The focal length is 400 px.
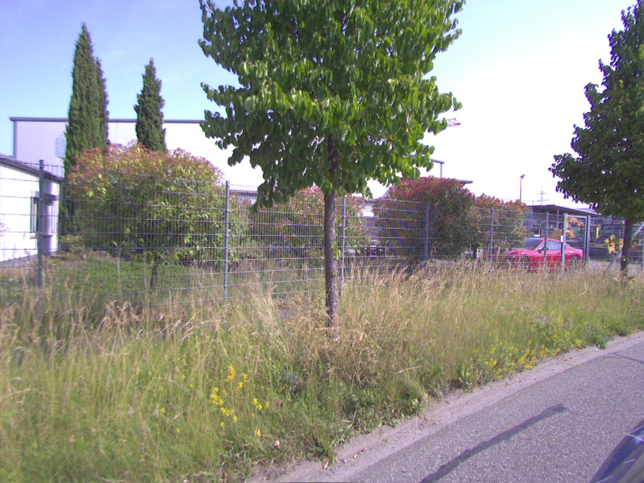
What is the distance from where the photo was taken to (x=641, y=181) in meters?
8.39

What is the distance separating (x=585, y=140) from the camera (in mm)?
9099

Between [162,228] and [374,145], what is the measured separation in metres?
3.71

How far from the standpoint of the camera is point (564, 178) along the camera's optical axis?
30.1 feet

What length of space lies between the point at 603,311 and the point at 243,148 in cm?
637

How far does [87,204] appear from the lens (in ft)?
19.8

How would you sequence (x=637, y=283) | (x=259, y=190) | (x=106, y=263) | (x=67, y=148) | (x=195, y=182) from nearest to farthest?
1. (x=259, y=190)
2. (x=106, y=263)
3. (x=195, y=182)
4. (x=637, y=283)
5. (x=67, y=148)

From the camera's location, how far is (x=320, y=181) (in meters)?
3.67

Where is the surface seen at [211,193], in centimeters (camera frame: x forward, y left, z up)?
(637, 177, 74)

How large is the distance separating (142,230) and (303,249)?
368cm

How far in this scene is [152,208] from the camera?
230 inches

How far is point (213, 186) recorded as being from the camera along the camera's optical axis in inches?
253

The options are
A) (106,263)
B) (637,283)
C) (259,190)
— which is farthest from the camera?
(637,283)

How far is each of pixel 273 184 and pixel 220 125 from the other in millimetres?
711

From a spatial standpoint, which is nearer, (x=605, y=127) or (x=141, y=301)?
(x=141, y=301)

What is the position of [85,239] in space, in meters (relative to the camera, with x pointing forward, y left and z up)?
(6.14, 3.66, 0.03)

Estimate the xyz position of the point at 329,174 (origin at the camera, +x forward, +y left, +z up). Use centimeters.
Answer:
(415, -8, 67)

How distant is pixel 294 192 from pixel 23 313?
3952 millimetres

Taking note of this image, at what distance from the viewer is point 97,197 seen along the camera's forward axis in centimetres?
583

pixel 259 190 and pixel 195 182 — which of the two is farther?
pixel 195 182

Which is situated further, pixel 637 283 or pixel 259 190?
pixel 637 283

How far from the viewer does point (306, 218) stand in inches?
314

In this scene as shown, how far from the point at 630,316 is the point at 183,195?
749 centimetres
